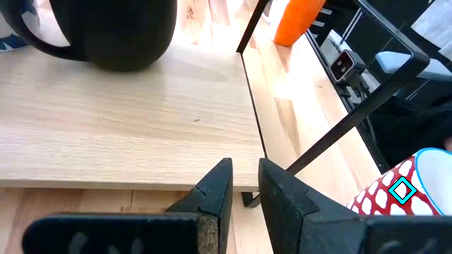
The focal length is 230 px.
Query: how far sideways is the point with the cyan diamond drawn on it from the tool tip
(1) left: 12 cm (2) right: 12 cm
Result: 2
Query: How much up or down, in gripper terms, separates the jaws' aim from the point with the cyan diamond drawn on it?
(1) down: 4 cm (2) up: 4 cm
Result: 1
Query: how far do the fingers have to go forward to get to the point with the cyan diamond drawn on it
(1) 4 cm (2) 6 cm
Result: 1
